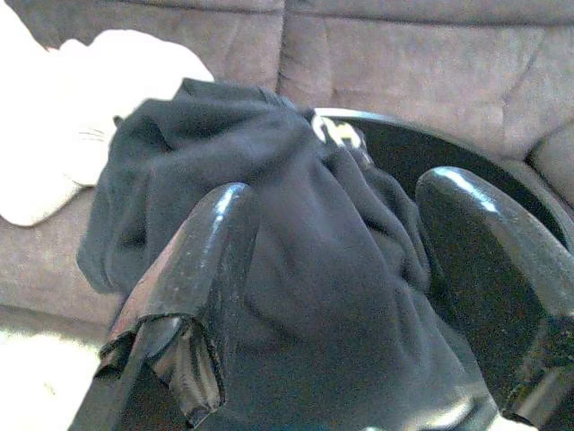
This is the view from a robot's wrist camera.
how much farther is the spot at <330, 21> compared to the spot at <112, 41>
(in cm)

13.6

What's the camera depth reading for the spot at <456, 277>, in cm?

8.4

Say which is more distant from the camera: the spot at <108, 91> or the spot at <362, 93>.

spot at <362, 93>

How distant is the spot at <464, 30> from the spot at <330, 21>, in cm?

32.0

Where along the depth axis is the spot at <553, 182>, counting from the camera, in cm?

83.0

